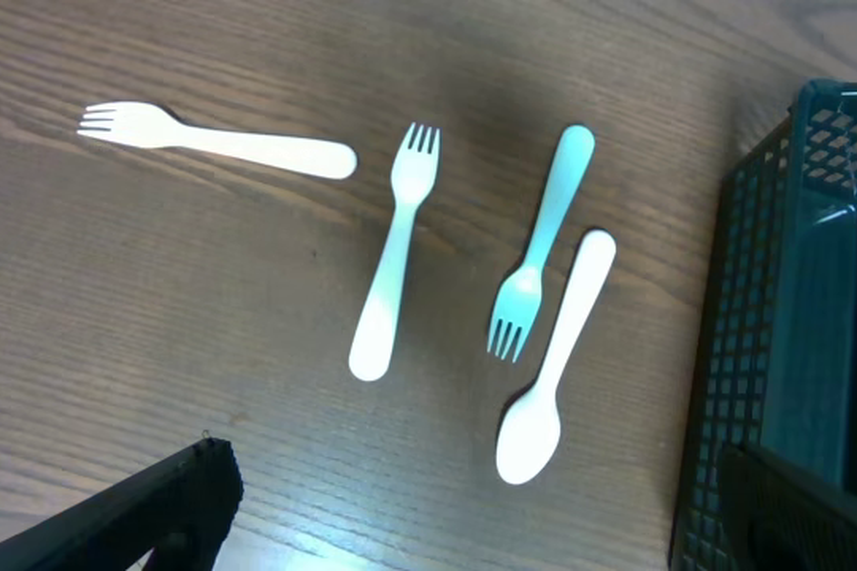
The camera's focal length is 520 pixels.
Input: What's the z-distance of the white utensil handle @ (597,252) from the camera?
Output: 0.320m
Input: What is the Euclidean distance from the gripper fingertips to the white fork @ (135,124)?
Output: 0.310m
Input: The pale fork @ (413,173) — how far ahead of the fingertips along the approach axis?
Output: 0.240m
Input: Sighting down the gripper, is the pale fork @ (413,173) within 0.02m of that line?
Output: no
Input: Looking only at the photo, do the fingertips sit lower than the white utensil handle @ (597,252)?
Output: yes
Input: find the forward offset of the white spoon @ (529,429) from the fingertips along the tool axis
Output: 0.157m
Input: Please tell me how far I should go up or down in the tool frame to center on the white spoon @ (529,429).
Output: 0.130m down
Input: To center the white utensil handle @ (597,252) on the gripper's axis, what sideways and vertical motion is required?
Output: 0.078m right, 0.050m down
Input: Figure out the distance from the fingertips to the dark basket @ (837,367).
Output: 0.331m
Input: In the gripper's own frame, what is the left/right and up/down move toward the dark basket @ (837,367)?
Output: 0.234m right, 0.119m down
